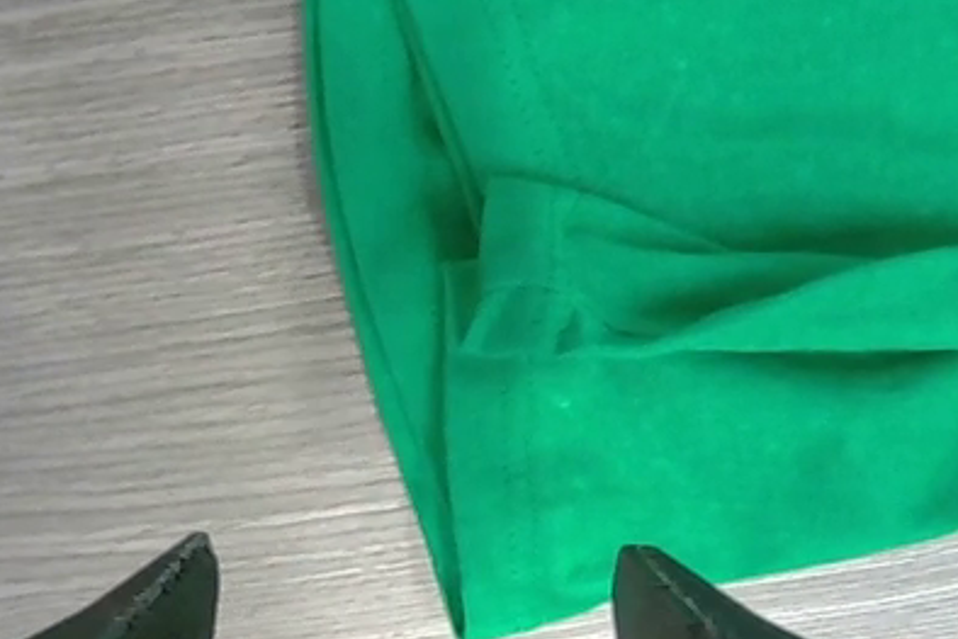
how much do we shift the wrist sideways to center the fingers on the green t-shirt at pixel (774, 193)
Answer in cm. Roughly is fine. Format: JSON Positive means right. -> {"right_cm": 8}
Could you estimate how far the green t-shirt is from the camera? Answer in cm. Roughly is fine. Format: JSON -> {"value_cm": 21}
